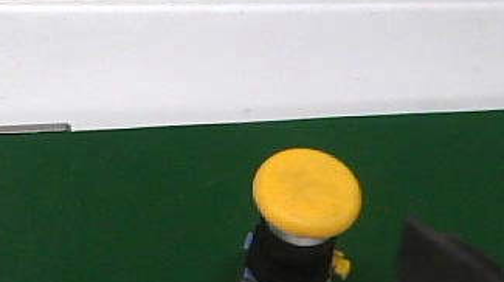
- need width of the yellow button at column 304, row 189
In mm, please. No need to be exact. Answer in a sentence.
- The yellow button at column 304, row 189 is approximately 38 mm in width.
